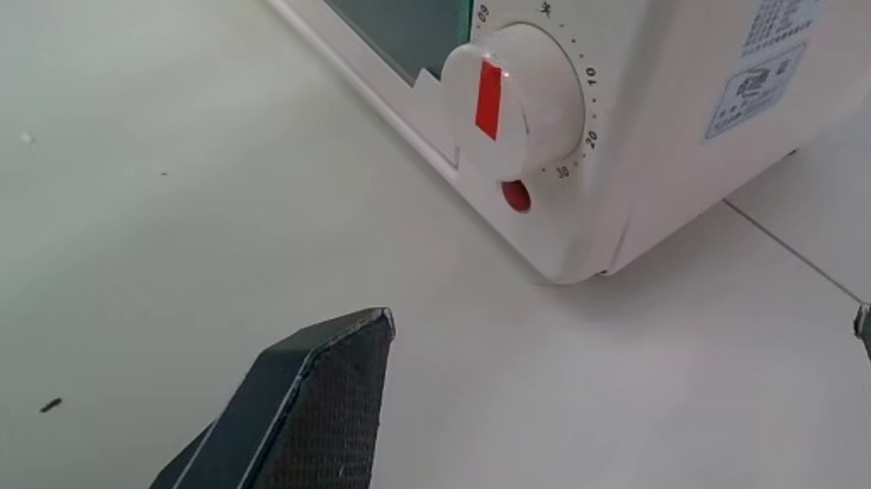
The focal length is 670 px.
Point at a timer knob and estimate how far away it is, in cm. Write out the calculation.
Pixel: (513, 95)
Endpoints: (486, 37), (541, 167)
Size in the image = √((541 − 486)² + (167 − 37)²) = 141 px
Real size ≈ 3.6 cm
Distance from the camera = focal length × real size ÷ size in the image = 670 × 3.6 ÷ 141 = 17.1 cm
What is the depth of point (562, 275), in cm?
21.3
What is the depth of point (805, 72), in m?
0.210
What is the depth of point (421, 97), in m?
0.231
